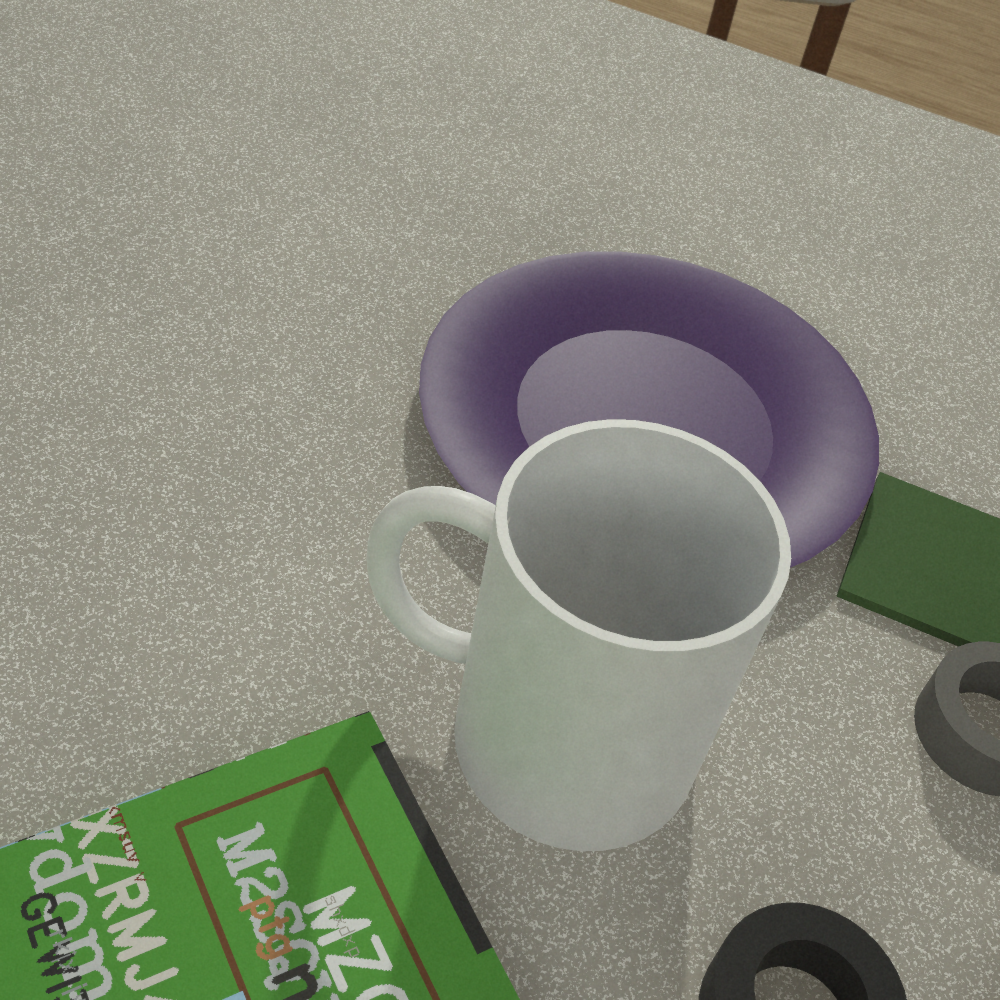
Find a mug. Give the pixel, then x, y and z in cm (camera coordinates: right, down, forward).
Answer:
(619, 563), at (3.7, 2.0, 42.3)

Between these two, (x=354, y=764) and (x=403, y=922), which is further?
(x=354, y=764)

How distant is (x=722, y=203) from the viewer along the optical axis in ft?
2.089

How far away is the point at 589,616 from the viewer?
44.5 cm

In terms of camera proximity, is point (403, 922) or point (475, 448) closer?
point (403, 922)

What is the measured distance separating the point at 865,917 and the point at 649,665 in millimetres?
133

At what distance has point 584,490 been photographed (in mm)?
396

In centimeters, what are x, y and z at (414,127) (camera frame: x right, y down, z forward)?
(-4.1, -17.8, 64.6)

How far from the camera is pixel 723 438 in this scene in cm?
52.7

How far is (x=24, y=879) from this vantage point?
1.209 ft

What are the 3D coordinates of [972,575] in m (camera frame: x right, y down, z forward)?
(0.174, 0.028, 0.495)

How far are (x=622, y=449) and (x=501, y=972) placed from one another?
148 mm

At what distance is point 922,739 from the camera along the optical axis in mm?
449

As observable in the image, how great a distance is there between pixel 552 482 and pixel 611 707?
0.232 ft

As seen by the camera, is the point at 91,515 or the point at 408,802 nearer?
the point at 408,802

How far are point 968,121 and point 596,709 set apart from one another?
1876 millimetres

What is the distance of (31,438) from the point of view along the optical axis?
0.488 meters

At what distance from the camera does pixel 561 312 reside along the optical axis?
557 millimetres
